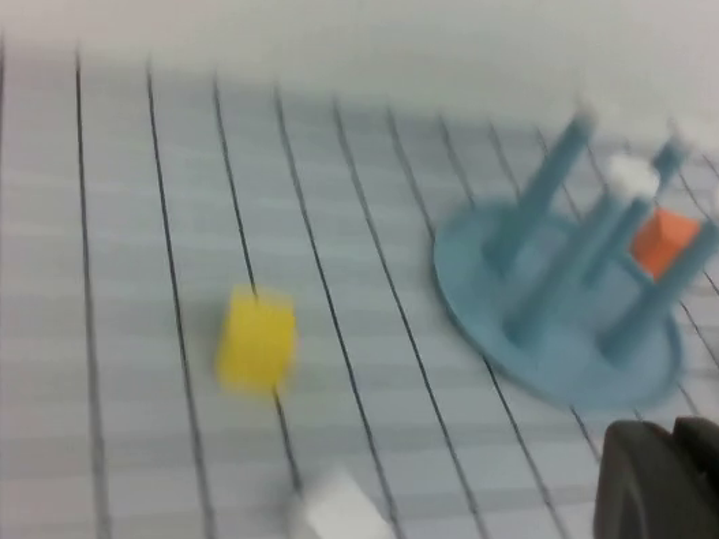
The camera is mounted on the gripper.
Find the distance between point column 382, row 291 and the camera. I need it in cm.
60.5 centimeters
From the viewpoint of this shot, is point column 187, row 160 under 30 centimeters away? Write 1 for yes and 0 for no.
0
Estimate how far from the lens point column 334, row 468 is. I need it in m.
0.484 meters
